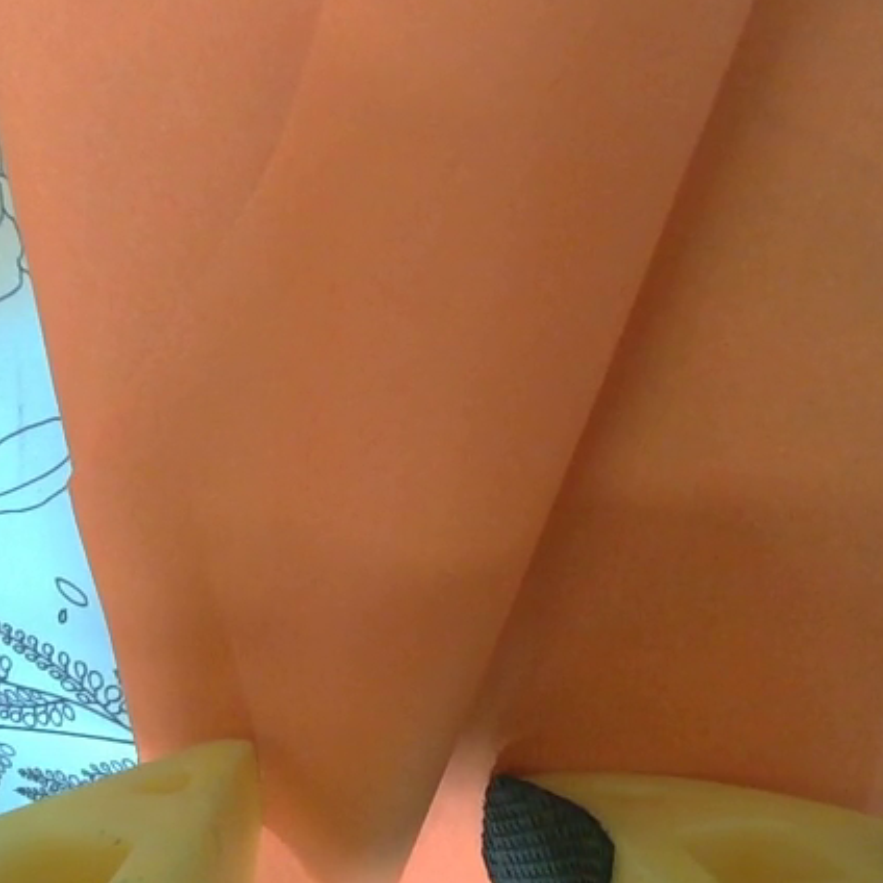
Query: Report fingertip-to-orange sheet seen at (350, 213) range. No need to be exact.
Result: 6 centimeters
